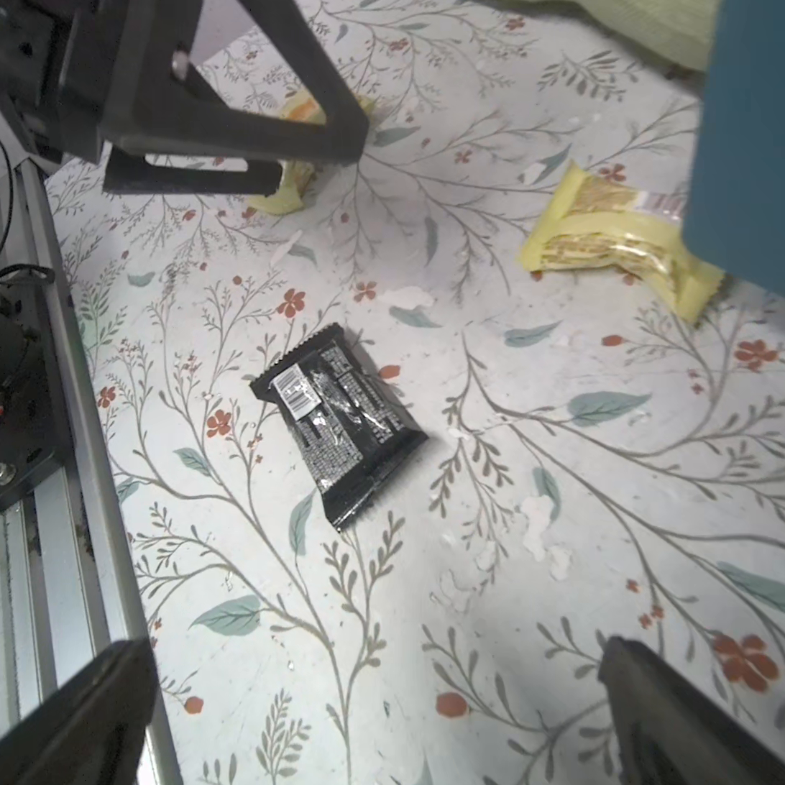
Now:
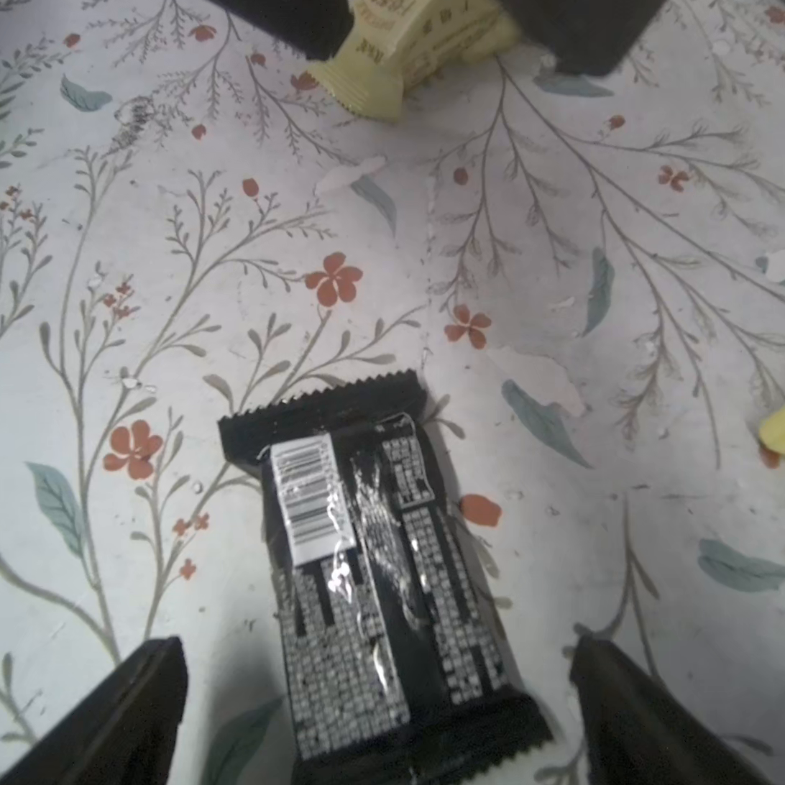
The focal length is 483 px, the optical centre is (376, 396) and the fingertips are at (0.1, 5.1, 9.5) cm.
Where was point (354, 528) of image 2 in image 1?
[318, 394]
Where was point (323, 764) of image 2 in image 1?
[331, 490]
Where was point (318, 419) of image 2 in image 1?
[291, 361]
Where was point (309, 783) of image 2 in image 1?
[330, 504]
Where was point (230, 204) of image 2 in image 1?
[229, 293]
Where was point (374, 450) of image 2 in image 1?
[317, 358]
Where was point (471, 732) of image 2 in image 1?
[396, 454]
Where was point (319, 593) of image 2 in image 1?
[311, 427]
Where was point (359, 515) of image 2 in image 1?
[317, 387]
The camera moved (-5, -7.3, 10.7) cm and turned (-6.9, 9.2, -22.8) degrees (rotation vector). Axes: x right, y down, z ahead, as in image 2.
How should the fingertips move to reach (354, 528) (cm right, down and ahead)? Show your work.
Match in image 1: (318, 394)
Lens distortion: small
With the camera's turn undone = (318, 394) rotated by (6.9, -9.2, 22.8) degrees = (255, 297)
Shift in y = 297 − 528 = -231 px
Pixels from centre = 297 − 396 = -99 px
Depth = (focal length × move down − pixels from centre × move ahead) ÷ shift = (483 × (-7.3) − (-99) × 10.7) ÷ (-231) = (-3525.9 − (-1059.3)) ÷ (-231) = -2466.6 ÷ (-231) = 10.7 cm
Right of the camera ≈ -0.5 cm
Down from the camera ≈ 2.7 cm
From the fingertips = (right, down, depth) − fingertips = (-0.5, 2.7, 10.7) − (0.1, 5.1, 9.5) = (-0.6, -2.4, 1.2) cm
Would the fingertips close on that exact spot? no
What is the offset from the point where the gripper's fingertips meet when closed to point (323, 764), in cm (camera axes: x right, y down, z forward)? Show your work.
Match in image 1: (331, 490)
Lens distortion: small
With the camera's turn undone = (331, 490) rotated by (6.9, -9.2, 22.8) degrees = (231, 394)
Shift in y = 394 − 764 = -370 px
Pixels from centre = 394 − 396 = -2 px
Depth = (focal length × move down − pixels from centre × move ahead) ÷ shift = (483 × (-7.3) − (-2) × 10.7) ÷ (-370) = (-3525.9 − (-21.4)) ÷ (-370) = -3504.5 ÷ (-370) = 9.5 cm
Right of the camera ≈ -1.1 cm
Down from the camera ≈ 6.8 cm
From the fingertips = (right, down, depth) − fingertips = (-1.1, 6.8, 9.5) − (0.1, 5.1, 9.5) = (-1.2, 1.7, 0.0) cm
Would the fingertips close on that exact spot? maybe
